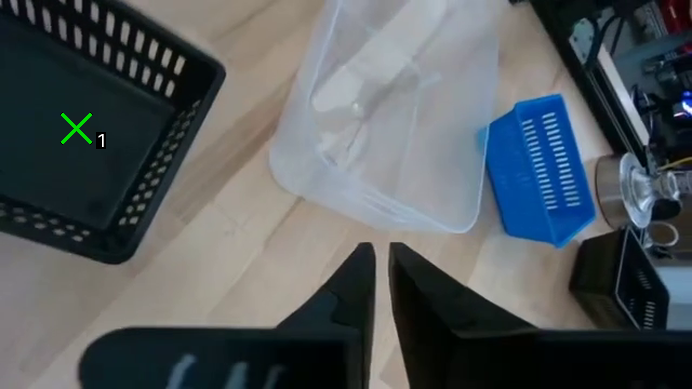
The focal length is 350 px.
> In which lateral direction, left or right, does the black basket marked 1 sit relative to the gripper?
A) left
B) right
A
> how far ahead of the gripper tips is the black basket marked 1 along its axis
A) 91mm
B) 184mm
A
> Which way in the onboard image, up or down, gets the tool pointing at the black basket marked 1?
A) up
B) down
A
